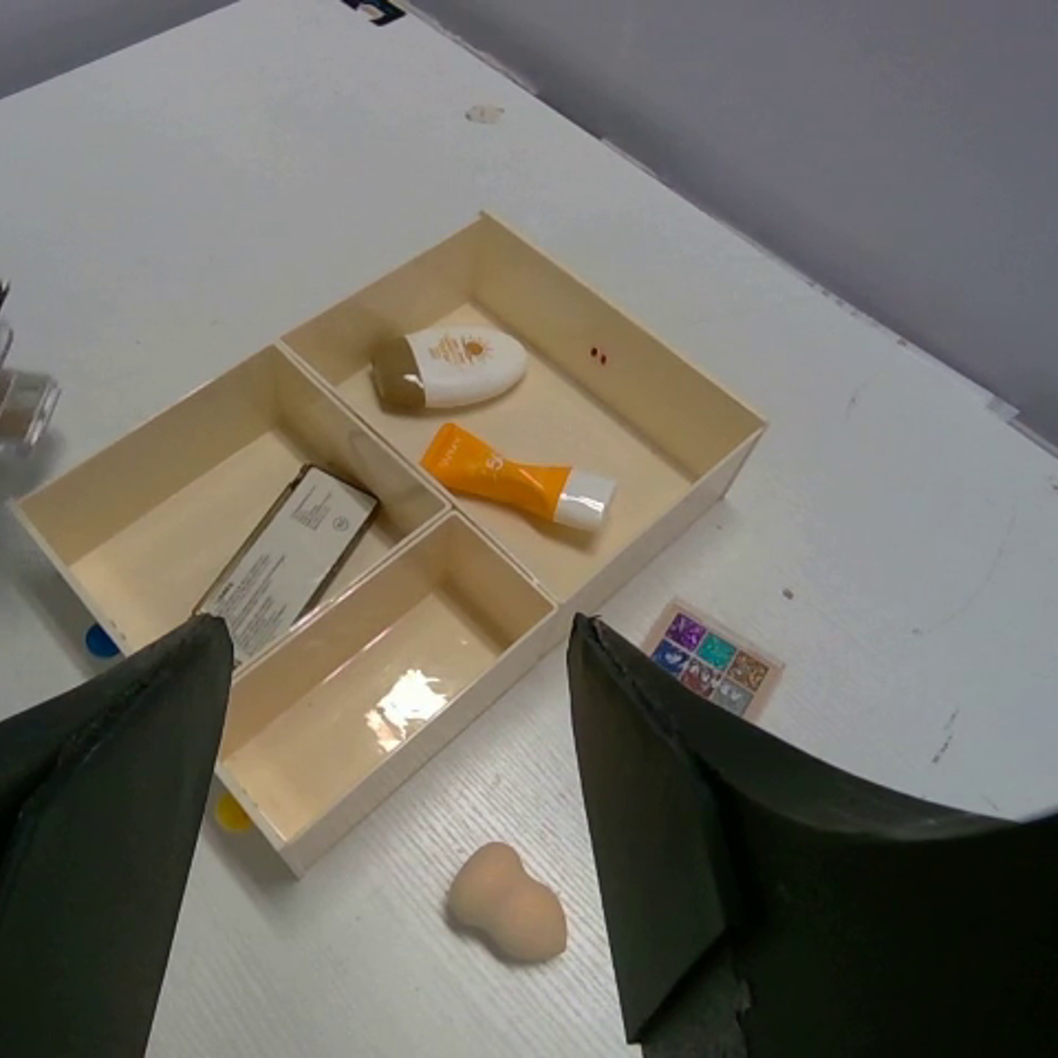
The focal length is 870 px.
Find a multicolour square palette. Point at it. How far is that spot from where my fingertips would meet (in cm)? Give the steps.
Where the fingertips would meet: at (398, 638), depth: about 14.9 cm
Multicolour square palette: at (715, 662), depth: about 46.8 cm
Forward = object depth - fingertip depth = 46.8 - 14.9 = 31.9 cm
Right of the fingertips: about 15.8 cm
Down from the fingertips: about 4.9 cm
Straight-line distance = sqrt(forward^2 + right^2 + down^2) = sqrt(31.9^2 + 15.8^2 + 4.9^2) = 35.9 cm
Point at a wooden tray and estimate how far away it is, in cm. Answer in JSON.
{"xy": [461, 589], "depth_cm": 47.5}
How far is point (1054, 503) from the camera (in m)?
0.534
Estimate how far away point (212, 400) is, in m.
0.480
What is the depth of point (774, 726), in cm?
45.6
